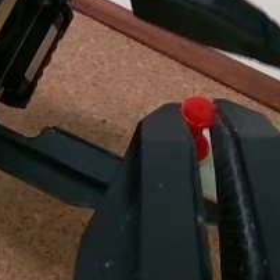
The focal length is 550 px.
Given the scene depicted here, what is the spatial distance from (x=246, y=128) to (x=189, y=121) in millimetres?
15

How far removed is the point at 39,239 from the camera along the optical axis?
0.209 metres

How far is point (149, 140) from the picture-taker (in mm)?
79

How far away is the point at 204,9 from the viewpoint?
0.129 m

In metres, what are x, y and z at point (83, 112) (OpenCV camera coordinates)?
(-0.026, -0.013, 0.255)

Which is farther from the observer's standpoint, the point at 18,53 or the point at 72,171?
the point at 18,53

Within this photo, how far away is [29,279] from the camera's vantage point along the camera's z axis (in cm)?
19.8

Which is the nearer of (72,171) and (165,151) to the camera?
(165,151)

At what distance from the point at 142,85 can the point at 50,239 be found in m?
0.092

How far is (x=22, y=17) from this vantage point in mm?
150

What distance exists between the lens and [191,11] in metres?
0.131

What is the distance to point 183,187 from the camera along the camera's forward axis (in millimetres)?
70

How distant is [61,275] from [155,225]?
0.465 ft

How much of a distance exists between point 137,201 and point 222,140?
0.020 meters

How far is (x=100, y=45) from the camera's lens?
11.48 inches

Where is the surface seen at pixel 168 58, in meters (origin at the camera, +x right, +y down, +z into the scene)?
(0.015, -0.042, 0.280)
